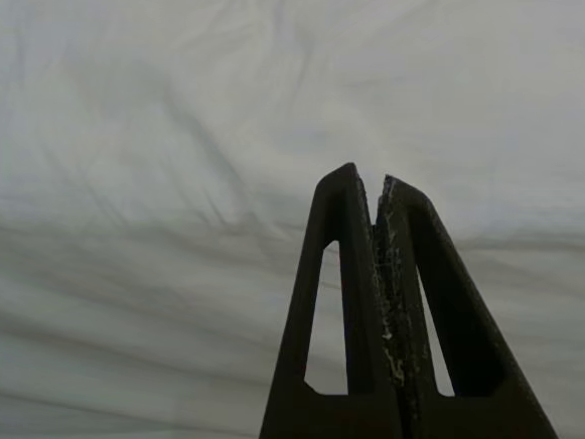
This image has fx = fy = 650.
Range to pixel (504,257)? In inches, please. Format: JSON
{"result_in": 12.1}
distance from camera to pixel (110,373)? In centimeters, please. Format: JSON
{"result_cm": 39.5}
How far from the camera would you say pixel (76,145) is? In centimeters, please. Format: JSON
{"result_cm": 31.1}
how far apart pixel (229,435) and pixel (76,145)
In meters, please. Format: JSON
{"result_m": 0.223}
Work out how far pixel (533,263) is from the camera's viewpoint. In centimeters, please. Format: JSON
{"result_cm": 31.0}
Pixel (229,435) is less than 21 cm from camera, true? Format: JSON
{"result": false}
